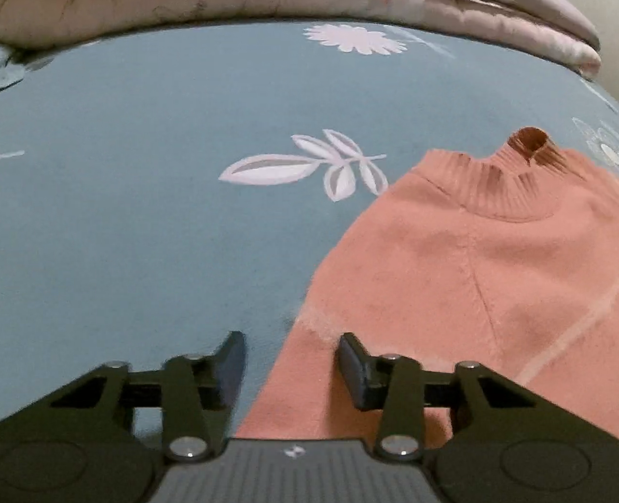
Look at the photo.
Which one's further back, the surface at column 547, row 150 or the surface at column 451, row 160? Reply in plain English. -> It's the surface at column 547, row 150.
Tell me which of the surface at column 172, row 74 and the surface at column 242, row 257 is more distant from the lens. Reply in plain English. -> The surface at column 172, row 74 lies farther out.
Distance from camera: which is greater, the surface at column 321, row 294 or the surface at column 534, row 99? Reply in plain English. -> The surface at column 534, row 99, I'd say.
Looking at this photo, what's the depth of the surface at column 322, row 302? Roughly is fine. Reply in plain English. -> 160 mm, roughly.
